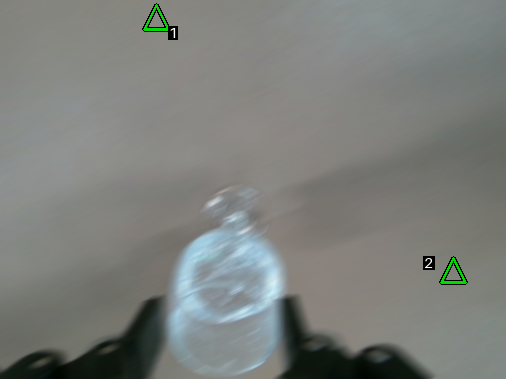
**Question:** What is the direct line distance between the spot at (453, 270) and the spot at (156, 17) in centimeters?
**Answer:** Close to 42.9 cm.

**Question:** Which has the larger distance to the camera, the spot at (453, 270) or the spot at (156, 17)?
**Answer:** My answer is the spot at (453, 270).

